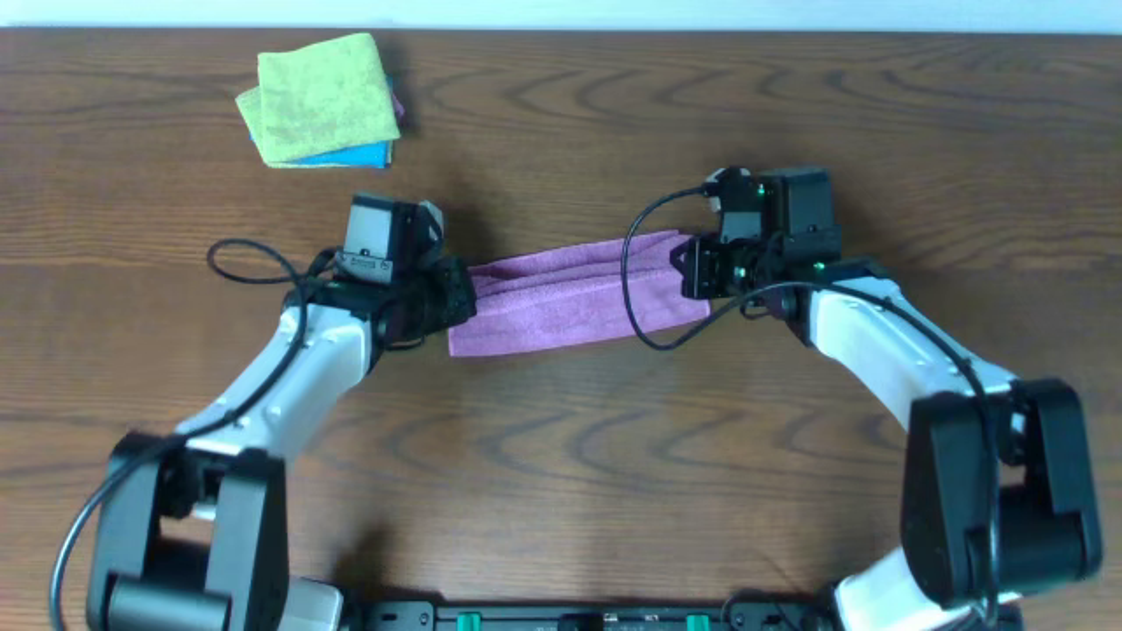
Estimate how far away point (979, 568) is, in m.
0.45
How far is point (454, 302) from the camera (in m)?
0.79
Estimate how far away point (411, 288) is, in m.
0.74
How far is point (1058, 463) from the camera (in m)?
0.46
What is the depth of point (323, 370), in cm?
55.0
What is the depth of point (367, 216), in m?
0.67
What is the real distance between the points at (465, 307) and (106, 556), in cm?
40.5
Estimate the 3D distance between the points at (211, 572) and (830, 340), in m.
0.46
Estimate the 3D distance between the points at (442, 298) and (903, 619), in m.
0.48
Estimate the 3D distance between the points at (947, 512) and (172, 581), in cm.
43.3
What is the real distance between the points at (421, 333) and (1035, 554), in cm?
55.3
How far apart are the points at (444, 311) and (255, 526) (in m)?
0.38
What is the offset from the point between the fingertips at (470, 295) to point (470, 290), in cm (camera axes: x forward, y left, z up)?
-1.1, -0.1, 0.6
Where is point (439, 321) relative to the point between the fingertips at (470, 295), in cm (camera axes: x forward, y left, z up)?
-9.6, 2.1, -2.9
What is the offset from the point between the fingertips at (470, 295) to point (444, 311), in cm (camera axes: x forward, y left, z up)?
-10.0, 1.5, -1.8
